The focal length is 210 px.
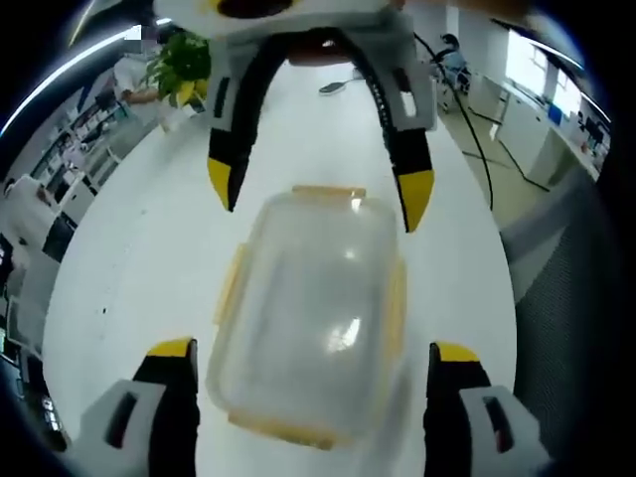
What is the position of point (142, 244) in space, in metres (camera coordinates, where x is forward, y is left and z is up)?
(0.265, 0.291, 0.002)

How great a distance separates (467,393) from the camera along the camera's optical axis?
1.91 inches

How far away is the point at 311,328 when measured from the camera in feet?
0.595

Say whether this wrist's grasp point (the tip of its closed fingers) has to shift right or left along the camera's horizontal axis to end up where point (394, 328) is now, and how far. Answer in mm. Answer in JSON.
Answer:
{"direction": "right", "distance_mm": 74}

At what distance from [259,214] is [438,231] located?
0.221 m

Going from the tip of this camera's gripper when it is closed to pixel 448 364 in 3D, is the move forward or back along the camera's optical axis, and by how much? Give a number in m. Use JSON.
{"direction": "back", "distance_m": 0.055}

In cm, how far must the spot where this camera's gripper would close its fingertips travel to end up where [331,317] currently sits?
6.5

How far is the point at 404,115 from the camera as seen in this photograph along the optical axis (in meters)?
0.081

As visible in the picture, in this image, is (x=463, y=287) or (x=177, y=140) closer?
(x=463, y=287)

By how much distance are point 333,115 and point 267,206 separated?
283 mm

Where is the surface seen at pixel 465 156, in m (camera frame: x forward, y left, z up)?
(1.598, -1.535, 0.916)

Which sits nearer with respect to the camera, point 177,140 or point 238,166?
point 238,166

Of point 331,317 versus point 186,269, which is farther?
point 186,269

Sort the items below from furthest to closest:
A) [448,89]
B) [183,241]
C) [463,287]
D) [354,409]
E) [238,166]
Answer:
1. [448,89]
2. [183,241]
3. [463,287]
4. [354,409]
5. [238,166]

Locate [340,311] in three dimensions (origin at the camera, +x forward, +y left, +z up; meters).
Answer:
(0.187, -0.023, -0.061)

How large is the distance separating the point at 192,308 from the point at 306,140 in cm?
31.9

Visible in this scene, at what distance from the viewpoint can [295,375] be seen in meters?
0.157

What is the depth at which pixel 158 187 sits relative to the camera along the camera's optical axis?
1.141ft

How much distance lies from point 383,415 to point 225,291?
19.9 cm

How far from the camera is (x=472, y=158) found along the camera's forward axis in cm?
157.8

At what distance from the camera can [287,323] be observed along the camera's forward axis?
7.29 inches

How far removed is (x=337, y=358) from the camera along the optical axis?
6.46 inches

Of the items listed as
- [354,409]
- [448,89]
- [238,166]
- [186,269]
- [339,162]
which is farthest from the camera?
[448,89]

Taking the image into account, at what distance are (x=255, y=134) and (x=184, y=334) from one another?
21.1cm

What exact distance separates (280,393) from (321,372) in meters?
0.041

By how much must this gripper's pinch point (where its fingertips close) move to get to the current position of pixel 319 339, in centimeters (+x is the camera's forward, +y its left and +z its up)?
(5.2, -0.6, -3.3)

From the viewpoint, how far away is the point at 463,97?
2456 mm
